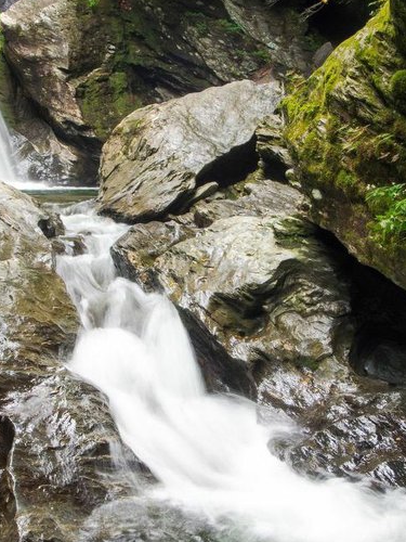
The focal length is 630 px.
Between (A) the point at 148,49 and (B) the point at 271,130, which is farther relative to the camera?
(A) the point at 148,49

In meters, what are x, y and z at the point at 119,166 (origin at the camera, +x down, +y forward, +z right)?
(-1.95, 11.66, -1.56)

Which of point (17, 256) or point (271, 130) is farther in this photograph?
point (271, 130)

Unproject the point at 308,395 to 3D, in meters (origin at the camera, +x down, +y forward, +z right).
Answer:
(1.29, 6.62, 1.10)

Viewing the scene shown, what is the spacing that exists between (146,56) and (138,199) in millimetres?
7350

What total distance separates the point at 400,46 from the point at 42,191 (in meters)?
10.2

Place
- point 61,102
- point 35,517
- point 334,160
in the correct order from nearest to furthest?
1. point 35,517
2. point 334,160
3. point 61,102

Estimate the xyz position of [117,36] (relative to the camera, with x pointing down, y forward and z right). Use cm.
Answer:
(-619, 1638, -226)

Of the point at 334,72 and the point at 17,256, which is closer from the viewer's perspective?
the point at 334,72

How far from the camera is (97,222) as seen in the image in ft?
35.8

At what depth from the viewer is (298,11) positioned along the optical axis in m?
16.4

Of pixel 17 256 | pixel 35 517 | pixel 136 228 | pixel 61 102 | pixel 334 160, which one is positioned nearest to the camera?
pixel 35 517

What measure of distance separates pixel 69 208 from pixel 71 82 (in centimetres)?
526

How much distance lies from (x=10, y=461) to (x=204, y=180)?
662 cm

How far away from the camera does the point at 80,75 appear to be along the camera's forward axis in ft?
51.5

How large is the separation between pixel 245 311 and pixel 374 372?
1632 mm

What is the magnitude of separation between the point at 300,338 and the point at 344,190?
1731mm

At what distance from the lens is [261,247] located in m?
7.76

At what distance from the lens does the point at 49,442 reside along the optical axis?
5.37 m

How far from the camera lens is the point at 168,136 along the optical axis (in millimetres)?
11240

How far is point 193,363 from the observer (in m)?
7.72

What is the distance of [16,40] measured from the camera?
49.7 feet

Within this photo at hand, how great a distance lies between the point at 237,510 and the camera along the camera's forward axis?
5514 mm
